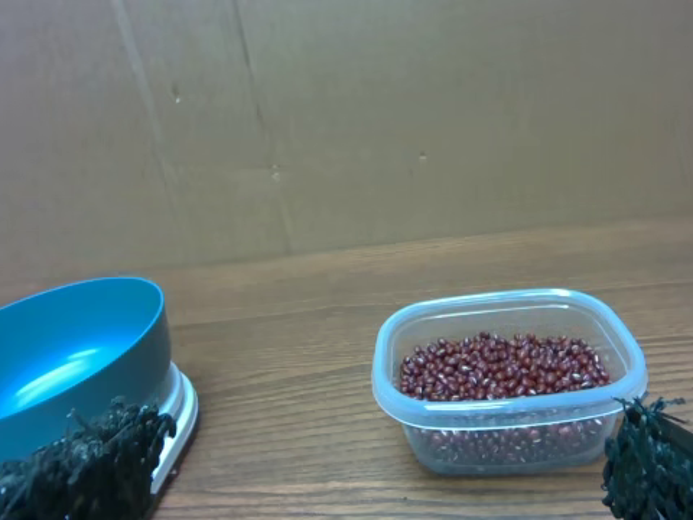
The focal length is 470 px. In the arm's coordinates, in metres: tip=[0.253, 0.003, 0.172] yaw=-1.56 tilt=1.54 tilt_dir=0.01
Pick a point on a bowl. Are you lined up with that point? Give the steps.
Bowl: at (503, 435)
Going straight down, the gripper lands: below the image
Offset right in the image: about 0.044 m
Offset up in the image: about 0.117 m
Image right, in the arm's axes = (cos(yaw), sin(yaw)) = (cos(-1.56), sin(-1.56)) = (0.011, -1.000)
Image up, in the arm's axes = (-sin(yaw), cos(yaw)) = (1.000, 0.011)
Move = offset right * image right + offset up * image up = 0.044 * (0.011, -1.000) + 0.117 * (1.000, 0.011) = (0.117, -0.043) m
Target = tip + move = (0.253, 0.003) + (0.117, -0.043) = (0.370, -0.040) m
Length of the move = sqrt(0.117^2 + (-0.043)^2) = 0.125 m
Lined up (within 0.02 m)? 0.125 >= 0.02, so no
